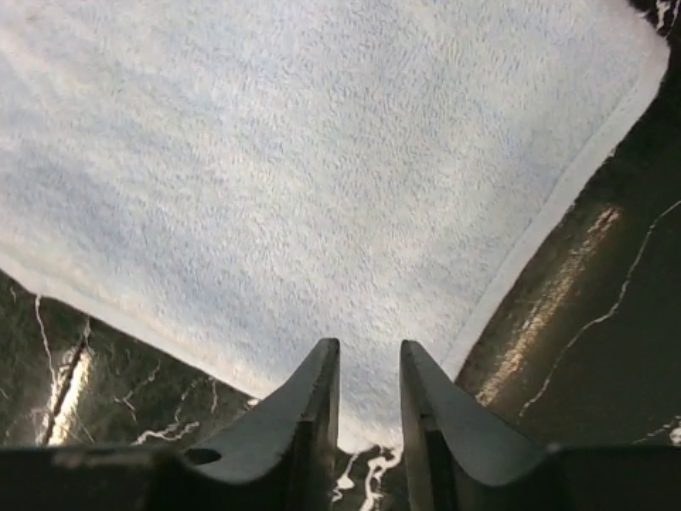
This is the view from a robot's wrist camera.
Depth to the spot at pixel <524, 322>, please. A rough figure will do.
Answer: 0.21 m
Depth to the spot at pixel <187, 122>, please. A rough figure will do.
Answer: 0.19 m
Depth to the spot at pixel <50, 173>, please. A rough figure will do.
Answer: 0.19 m
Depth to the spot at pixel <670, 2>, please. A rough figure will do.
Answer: 0.16 m
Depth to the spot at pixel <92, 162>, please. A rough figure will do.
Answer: 0.19 m
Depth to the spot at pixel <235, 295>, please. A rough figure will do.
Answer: 0.20 m
